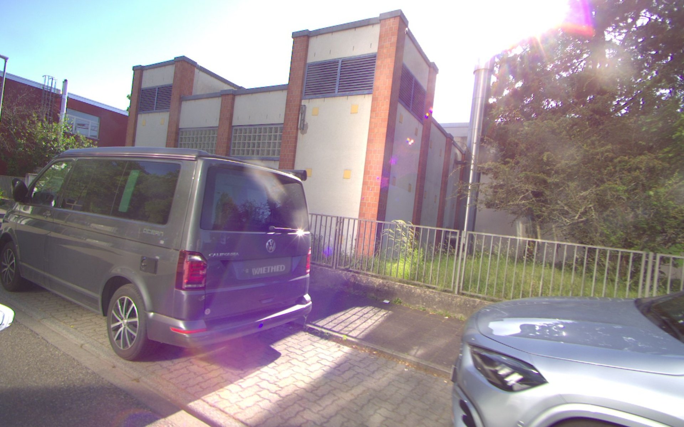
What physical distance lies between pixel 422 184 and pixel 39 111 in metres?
29.3

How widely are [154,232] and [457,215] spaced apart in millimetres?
14163

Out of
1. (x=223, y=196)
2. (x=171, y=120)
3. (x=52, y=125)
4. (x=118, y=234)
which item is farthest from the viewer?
(x=52, y=125)

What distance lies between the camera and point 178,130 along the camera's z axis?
1267cm

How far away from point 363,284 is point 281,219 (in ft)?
11.2

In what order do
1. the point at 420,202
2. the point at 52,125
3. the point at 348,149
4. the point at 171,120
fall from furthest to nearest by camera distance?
the point at 52,125 → the point at 171,120 → the point at 420,202 → the point at 348,149

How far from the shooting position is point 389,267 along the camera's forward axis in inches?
272

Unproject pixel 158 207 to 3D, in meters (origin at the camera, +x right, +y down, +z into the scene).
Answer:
(-1.65, -0.13, 3.13)

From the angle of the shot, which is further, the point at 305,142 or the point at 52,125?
the point at 52,125

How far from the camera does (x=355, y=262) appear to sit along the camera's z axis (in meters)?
7.24

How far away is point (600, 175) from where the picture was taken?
7.12m

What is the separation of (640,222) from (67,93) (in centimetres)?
3826

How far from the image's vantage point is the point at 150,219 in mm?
2980

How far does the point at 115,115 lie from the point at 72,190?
1405 inches

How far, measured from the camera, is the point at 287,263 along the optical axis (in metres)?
3.81

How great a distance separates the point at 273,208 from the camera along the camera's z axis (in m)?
3.58

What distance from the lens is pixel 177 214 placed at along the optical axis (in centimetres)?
296

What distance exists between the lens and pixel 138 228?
3115 millimetres

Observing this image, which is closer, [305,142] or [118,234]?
[118,234]

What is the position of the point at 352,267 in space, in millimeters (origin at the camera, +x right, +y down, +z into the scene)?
(178, 871, 7253)

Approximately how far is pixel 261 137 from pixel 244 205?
7847 mm

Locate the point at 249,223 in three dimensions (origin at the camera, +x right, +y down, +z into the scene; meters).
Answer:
(-0.86, 0.01, 3.21)

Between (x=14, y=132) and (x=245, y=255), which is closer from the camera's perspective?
(x=245, y=255)
